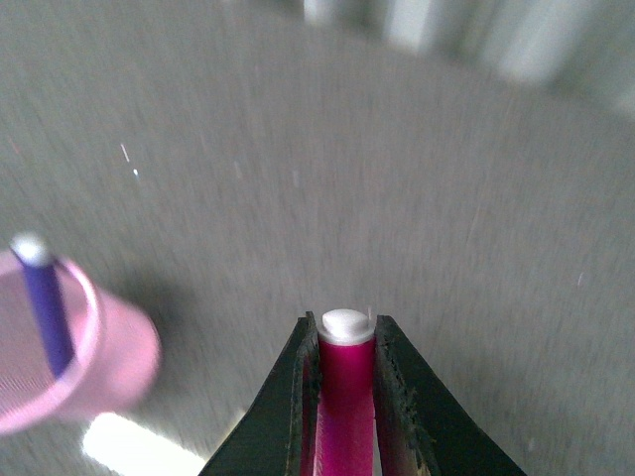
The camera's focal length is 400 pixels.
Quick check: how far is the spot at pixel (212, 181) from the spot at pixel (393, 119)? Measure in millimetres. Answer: 197
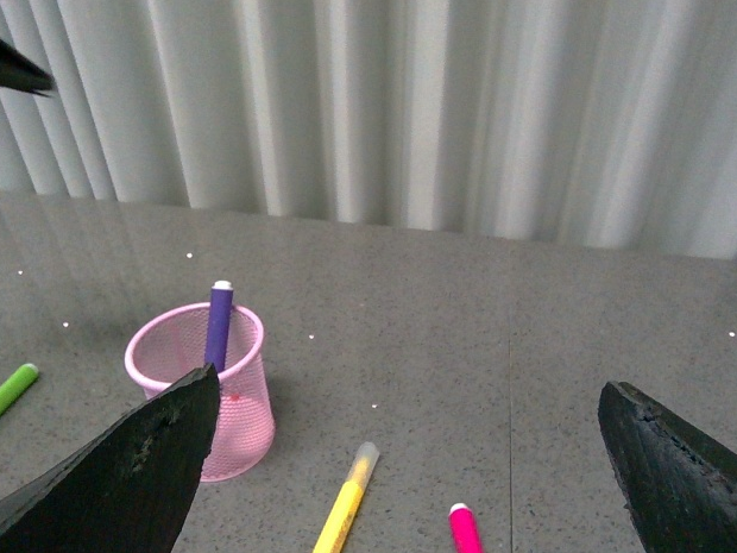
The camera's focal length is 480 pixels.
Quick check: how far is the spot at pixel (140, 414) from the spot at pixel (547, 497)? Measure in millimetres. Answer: 315
